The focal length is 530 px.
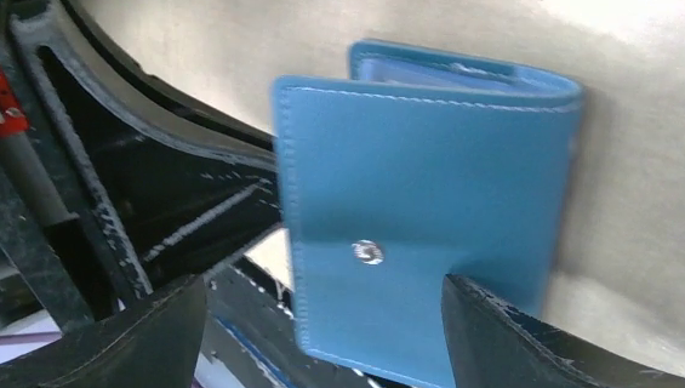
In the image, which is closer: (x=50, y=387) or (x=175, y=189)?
(x=50, y=387)

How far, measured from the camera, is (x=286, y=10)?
20.2 cm

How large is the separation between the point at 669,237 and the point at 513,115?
0.05m

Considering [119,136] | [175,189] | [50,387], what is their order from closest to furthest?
[50,387] < [119,136] < [175,189]

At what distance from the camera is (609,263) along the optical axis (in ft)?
0.47

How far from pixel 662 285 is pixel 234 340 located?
0.950 feet

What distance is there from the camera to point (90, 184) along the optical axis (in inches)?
5.44

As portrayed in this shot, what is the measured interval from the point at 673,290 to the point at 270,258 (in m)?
0.20

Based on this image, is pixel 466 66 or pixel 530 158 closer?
pixel 530 158

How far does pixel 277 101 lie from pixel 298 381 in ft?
0.73

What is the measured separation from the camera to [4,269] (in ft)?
0.48

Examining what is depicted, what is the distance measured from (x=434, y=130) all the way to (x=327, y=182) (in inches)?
1.31

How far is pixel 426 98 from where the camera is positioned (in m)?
0.12

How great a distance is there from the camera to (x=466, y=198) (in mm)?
135

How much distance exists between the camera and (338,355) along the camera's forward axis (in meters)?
0.18

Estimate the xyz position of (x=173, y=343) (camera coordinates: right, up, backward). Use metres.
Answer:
(-0.037, -0.033, -0.115)

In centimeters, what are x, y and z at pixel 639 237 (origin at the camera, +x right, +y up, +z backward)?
(7.5, -1.1, -13.4)

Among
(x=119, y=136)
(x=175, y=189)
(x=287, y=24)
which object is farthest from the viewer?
(x=287, y=24)

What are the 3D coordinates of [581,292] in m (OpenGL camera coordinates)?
(0.069, -0.028, -0.153)

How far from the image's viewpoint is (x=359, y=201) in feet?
0.48

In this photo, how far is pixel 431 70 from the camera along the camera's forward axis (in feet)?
0.50

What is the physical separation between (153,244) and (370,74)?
8.7cm

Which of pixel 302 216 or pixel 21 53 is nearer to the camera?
pixel 21 53
